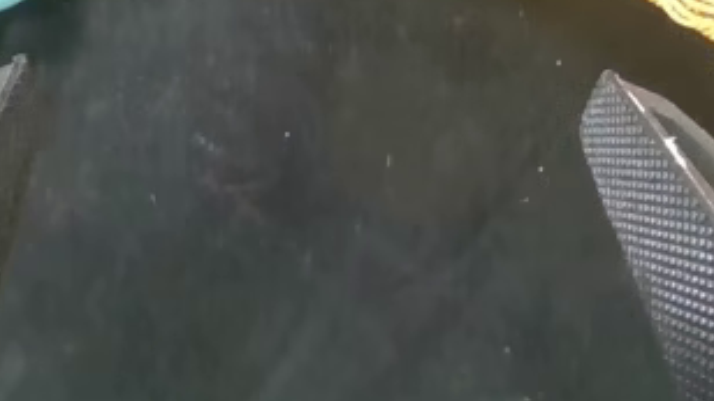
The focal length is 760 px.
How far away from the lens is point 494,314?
0.292 meters

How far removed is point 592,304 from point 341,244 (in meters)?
0.093

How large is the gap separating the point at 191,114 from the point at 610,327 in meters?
0.178

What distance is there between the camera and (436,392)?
0.294 m

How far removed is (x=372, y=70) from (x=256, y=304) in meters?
0.104

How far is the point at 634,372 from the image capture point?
11.28 inches

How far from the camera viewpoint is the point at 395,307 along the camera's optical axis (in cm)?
29.6

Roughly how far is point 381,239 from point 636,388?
10.2cm

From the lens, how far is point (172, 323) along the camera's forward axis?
0.306m

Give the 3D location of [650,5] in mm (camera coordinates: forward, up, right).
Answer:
(286, 72, 106)

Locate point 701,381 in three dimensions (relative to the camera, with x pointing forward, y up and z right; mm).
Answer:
(98, -21, 40)

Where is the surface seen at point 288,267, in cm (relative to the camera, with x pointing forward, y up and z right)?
(30.1, -2.6, -2.8)

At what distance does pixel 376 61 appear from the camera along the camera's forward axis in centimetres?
29.7

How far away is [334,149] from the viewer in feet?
0.983

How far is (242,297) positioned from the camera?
11.93 inches

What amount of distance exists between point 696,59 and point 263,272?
0.585ft

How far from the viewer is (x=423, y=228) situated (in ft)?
0.969

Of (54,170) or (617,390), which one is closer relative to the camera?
(617,390)

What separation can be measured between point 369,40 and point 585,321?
0.131 metres
